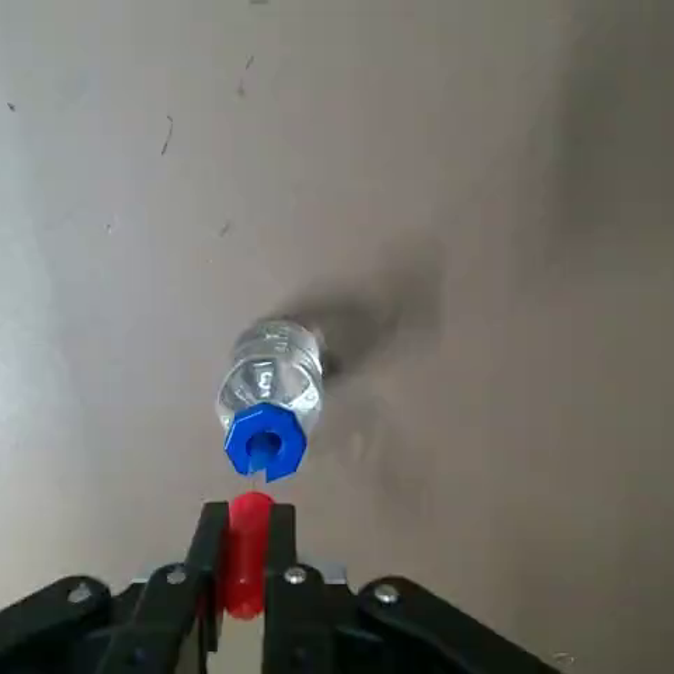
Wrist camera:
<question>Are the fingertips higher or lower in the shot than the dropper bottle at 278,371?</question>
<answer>Lower</answer>
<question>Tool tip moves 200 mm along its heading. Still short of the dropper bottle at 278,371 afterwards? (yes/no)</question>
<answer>No</answer>
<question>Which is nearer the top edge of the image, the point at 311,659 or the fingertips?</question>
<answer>The fingertips</answer>
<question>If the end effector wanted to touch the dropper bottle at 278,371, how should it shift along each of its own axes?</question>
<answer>Right by 7 mm, then up by 25 mm, then forward by 122 mm</answer>
